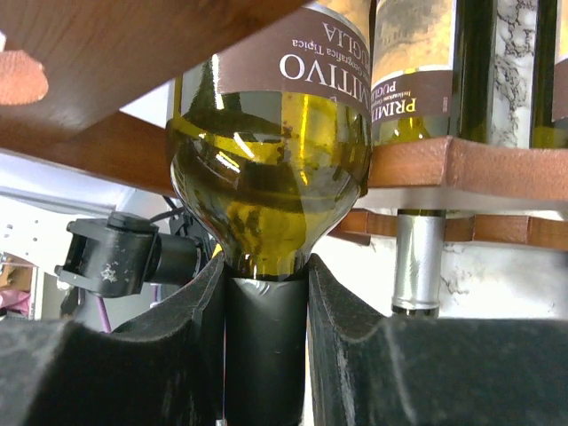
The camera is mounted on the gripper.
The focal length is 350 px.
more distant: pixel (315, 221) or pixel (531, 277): Pixel (531, 277).
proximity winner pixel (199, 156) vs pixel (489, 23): Pixel (199, 156).
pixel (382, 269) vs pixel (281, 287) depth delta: 16 centimetres.
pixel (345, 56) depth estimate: 11 centimetres.
